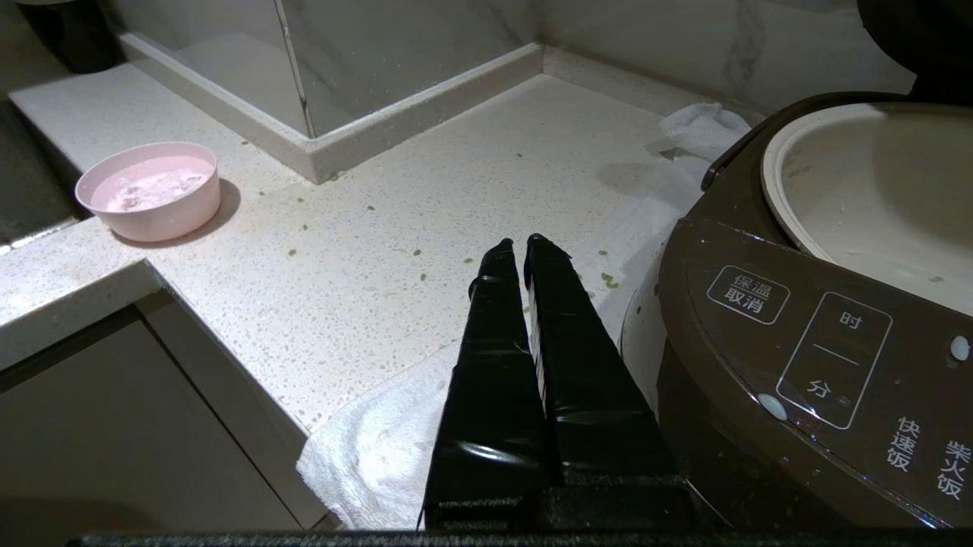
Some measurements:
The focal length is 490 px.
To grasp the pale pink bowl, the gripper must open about 11.7 centimeters.
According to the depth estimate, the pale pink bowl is 43.7 centimeters from the camera.
